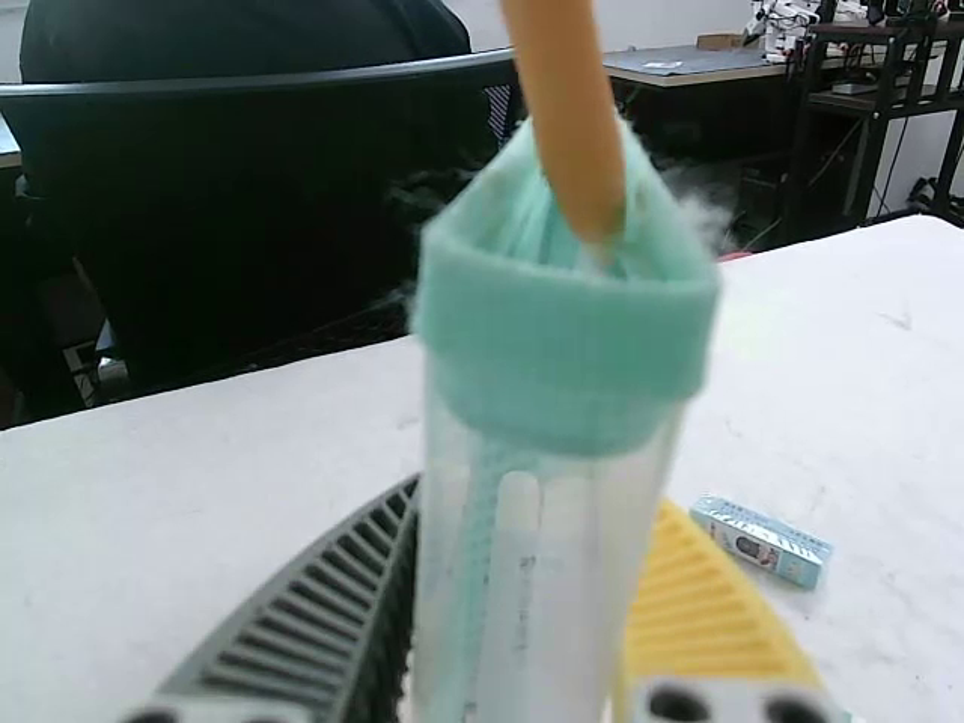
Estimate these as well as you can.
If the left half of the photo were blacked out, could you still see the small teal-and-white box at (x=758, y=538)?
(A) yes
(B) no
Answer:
(A)
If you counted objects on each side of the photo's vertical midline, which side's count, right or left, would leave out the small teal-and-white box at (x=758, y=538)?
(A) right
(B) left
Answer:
(B)
